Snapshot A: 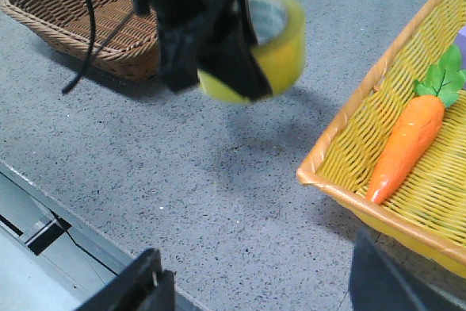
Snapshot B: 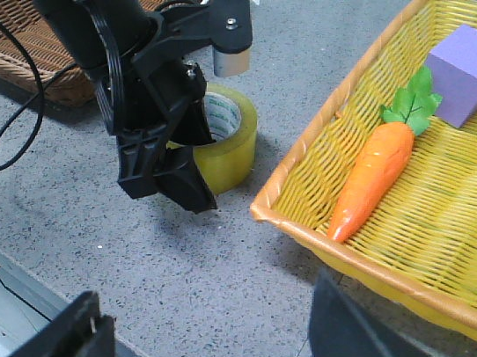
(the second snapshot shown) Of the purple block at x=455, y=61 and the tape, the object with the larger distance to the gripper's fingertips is the purple block.
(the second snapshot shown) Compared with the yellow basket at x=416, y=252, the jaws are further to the left in the image.
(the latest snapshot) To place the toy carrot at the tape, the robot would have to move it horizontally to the left in the image.
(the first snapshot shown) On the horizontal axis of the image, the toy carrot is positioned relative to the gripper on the right.
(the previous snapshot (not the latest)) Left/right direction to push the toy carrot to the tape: left.
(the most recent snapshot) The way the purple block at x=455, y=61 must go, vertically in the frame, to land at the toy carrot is down.
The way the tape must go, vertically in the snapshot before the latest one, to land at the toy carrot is down.
